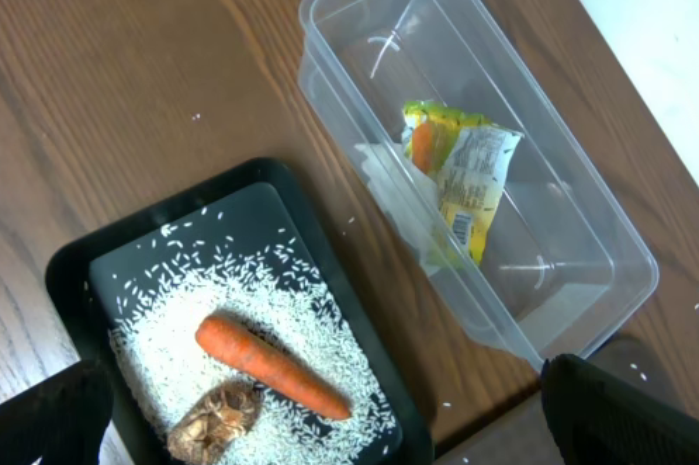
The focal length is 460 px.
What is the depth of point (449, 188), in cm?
39.0
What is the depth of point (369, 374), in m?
0.38
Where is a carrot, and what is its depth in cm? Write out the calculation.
Pixel: (227, 340)
Opposite edges: (200, 327), (346, 406)
Span in pixels = sqrt((346 - 200)^2 + (406 - 327)^2) = 166 px
True span: about 12.9 cm
Depth = focal length * true span / span in pixels = 460 * 12.9 / 166 = 35.7 cm
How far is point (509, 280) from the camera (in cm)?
42.1
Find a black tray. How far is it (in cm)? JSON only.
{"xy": [89, 323], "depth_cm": 33.3}
